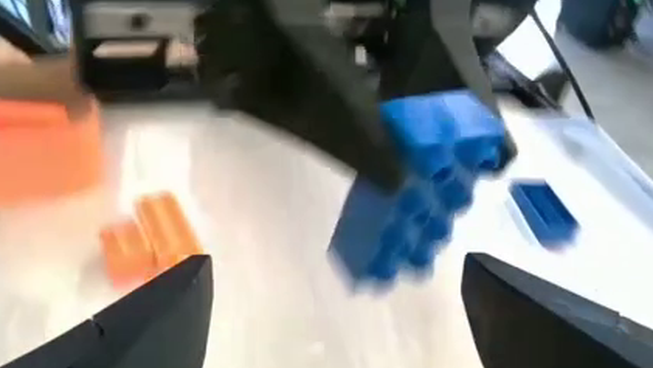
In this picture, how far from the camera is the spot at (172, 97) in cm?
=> about 54.3 centimetres
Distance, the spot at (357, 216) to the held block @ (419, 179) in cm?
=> about 3.0 centimetres
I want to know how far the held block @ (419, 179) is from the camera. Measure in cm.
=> about 13.7 centimetres
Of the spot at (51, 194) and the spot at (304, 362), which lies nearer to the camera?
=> the spot at (304, 362)
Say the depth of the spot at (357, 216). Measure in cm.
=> about 16.1 centimetres
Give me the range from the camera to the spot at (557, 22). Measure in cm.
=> about 323.1 centimetres
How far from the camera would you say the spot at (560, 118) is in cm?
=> about 47.1 centimetres
